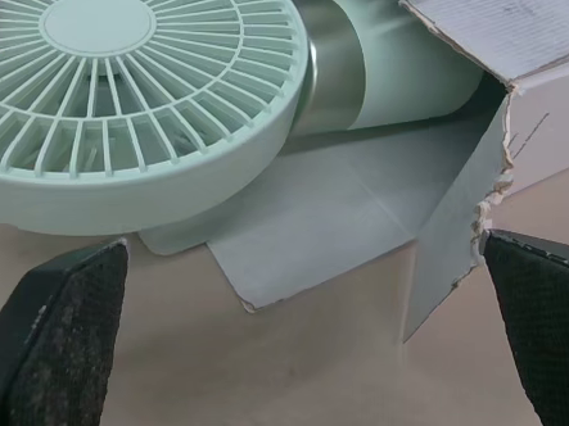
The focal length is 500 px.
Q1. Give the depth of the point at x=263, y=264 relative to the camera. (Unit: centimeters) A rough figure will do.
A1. 20 centimeters.

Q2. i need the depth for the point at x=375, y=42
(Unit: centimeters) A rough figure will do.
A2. 22 centimeters.

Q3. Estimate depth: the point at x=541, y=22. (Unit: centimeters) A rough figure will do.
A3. 19 centimeters.

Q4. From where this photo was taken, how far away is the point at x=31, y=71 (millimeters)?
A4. 154 millimeters.

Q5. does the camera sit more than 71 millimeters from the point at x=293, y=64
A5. Yes.

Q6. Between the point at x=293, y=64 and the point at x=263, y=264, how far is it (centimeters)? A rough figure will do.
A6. 8 centimeters.

